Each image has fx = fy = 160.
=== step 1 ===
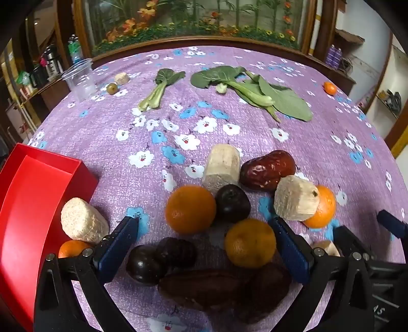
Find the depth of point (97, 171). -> Approximately 13.8 centimeters.
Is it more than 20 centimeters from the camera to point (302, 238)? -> No.
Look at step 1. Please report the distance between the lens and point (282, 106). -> Approximately 20.1 centimeters.
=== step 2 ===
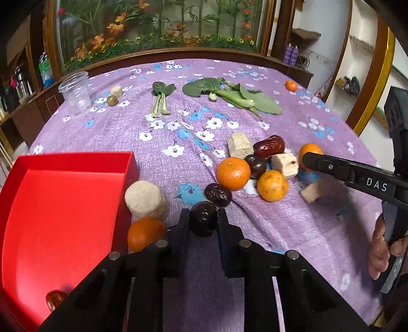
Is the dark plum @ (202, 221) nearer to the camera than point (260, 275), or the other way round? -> Point (260, 275).
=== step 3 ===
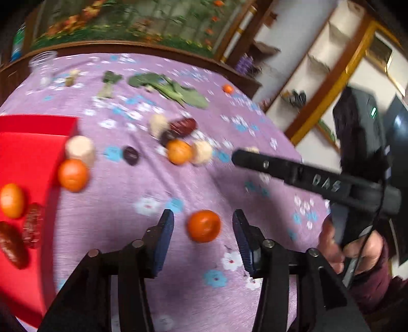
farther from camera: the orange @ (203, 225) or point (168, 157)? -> Point (168, 157).
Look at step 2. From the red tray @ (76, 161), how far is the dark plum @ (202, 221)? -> Approximately 15.8 centimeters.
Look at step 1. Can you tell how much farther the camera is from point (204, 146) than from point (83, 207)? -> Approximately 6.6 centimeters.
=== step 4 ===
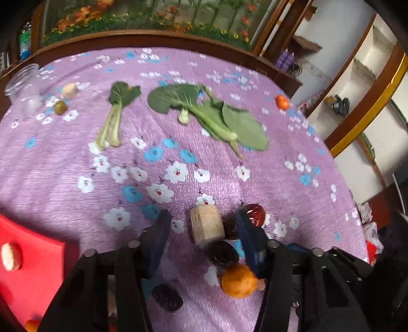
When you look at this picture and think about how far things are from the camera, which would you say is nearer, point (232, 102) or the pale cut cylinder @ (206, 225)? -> The pale cut cylinder @ (206, 225).
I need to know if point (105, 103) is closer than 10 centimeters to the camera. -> No.
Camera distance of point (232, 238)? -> Approximately 14.1 centimeters.
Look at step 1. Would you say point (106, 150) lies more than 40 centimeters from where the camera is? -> No.
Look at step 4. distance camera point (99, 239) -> Approximately 10.8 centimeters.
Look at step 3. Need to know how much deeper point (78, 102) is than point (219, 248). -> Approximately 4.0 centimeters.
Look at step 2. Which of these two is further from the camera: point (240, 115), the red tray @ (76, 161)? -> Point (240, 115).
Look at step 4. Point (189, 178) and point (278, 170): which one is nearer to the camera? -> Point (189, 178).
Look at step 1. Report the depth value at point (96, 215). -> Approximately 9.5 centimeters.
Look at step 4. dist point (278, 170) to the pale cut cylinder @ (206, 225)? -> Approximately 16.4 centimeters.
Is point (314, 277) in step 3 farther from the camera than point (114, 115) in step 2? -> No.
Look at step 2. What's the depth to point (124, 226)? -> Approximately 11.1 centimeters.
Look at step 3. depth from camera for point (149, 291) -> Approximately 10.1 centimeters.
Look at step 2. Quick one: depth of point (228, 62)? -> Approximately 52.1 centimeters.
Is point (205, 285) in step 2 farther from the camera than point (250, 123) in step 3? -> No.
